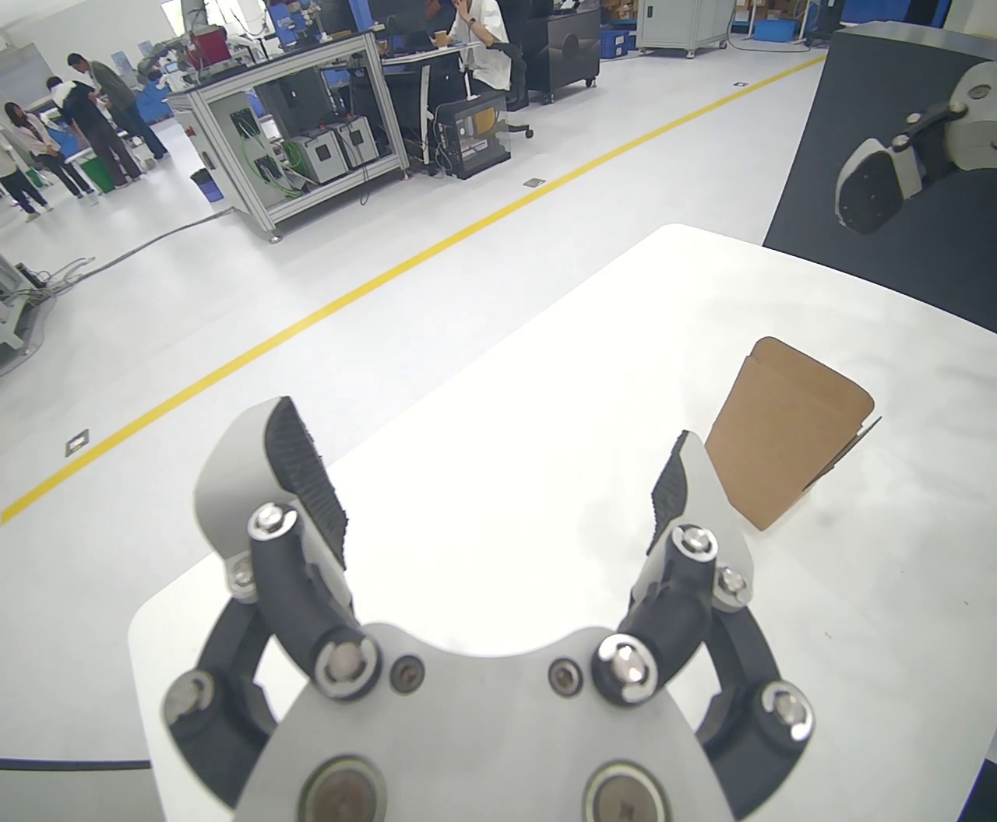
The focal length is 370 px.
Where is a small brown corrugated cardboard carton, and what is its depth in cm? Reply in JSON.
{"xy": [790, 418], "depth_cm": 25.3}
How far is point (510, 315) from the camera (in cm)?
162.6
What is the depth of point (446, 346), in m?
1.569
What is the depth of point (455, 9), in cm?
242.9
